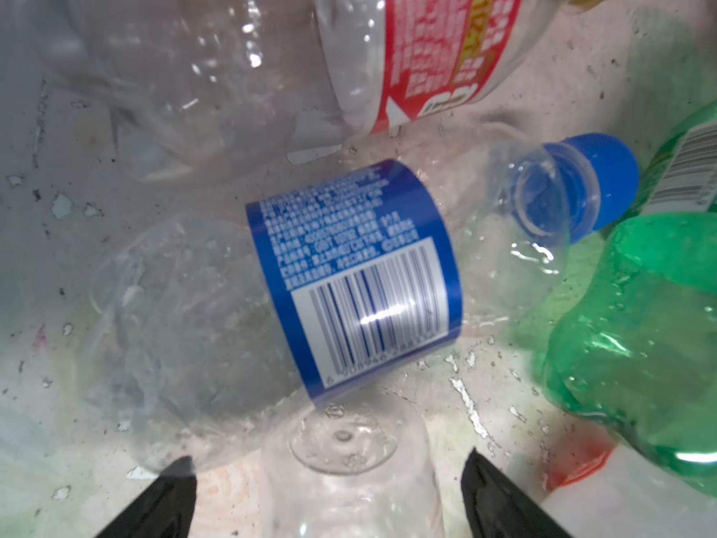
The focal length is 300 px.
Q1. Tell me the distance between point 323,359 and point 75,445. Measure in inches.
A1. approx 4.9 in

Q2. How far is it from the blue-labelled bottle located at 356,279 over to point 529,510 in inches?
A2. 2.5 in or so.

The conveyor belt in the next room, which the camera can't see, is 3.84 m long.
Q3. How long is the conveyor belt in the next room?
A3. The conveyor belt in the next room is 3.84 m long.

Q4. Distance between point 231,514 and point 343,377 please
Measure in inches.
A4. Roughly 4.2 in.

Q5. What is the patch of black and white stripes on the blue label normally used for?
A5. Scanning the product at checkout

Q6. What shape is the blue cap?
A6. A short cylinder

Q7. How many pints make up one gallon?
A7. 8 pints

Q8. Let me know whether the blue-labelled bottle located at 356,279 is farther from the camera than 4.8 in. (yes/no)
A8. No

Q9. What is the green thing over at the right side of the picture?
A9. It is a green plastic bottle.

